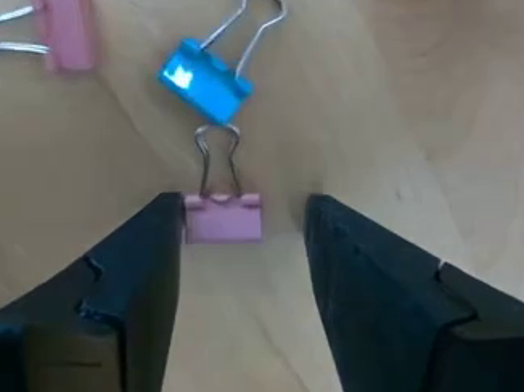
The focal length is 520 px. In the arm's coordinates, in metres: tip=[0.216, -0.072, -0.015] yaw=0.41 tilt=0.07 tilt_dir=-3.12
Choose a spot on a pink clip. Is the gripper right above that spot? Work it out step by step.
Pink clip: at (224, 214)
Going straight down, the gripper lands at: (247, 218)
Error right in the image ≈ -0.004 m
Error up in the image ≈ 0.005 m
Image right, in the arm's axes = (cos(yaw), sin(yaw)) = (cos(0.41), sin(0.41)) = (0.917, 0.399)
Image up, in the arm's axes = (-sin(yaw), cos(yaw)) = (-0.399, 0.917)
Move = error right × image right + error up × image up = -0.004 × (0.917, 0.399) + 0.005 × (-0.399, 0.917) = (-0.006, 0.003) m
New position = tip + move = (0.216, -0.072) + (-0.006, 0.003) = (0.210, -0.069) m
Distance to move = √((-0.006)² + 0.003²) = 0.007 m
Lined up (within 0.02 m)? 0.007 < 0.02, so yes
